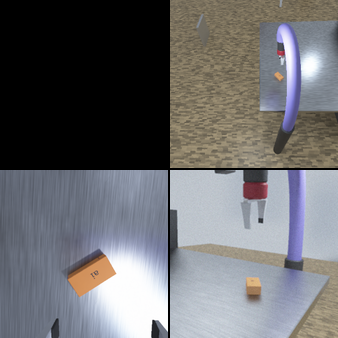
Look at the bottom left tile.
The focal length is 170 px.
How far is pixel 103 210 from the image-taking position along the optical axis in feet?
0.973

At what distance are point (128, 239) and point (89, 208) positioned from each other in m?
0.087

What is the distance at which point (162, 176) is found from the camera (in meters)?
0.294

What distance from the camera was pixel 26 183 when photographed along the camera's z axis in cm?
28.4

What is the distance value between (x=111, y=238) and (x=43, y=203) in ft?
0.415

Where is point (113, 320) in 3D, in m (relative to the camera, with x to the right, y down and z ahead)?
(0.057, 0.127, 0.327)

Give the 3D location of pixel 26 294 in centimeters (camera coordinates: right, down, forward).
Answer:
(-9.5, 6.9, 30.9)

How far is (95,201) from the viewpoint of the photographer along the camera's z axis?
294 mm

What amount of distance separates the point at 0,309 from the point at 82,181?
251 mm

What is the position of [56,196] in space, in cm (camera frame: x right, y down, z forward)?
(-4.4, -9.3, 28.9)

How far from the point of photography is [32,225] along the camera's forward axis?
0.962 feet

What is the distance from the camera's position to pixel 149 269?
317mm

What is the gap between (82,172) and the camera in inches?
11.25

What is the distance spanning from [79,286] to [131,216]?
0.152 meters

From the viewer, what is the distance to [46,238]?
0.976 feet

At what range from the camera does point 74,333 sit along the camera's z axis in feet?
1.066
